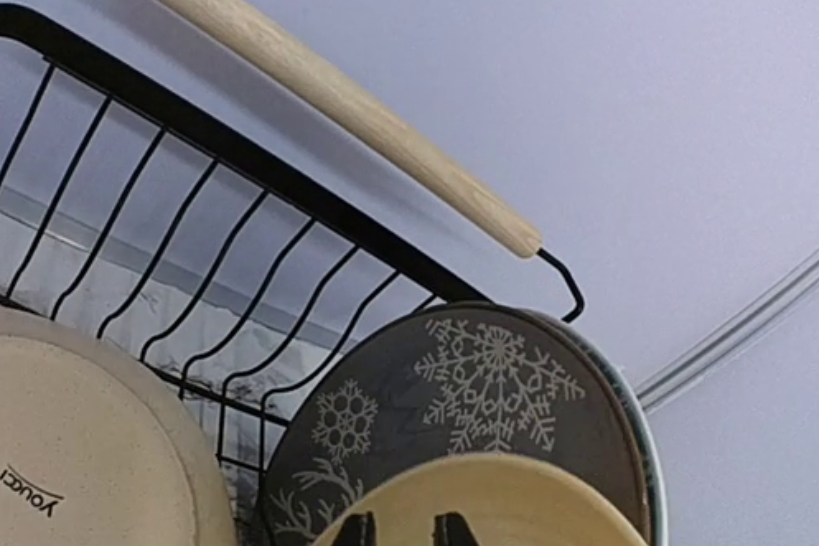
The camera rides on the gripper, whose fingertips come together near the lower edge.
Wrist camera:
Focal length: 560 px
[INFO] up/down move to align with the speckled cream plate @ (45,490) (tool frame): Down 0.062 metres
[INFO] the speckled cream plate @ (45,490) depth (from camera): 0.163 metres
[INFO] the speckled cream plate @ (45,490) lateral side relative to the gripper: Left
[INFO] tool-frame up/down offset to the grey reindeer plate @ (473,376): Down 0.056 metres
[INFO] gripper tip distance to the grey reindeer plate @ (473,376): 0.139 metres
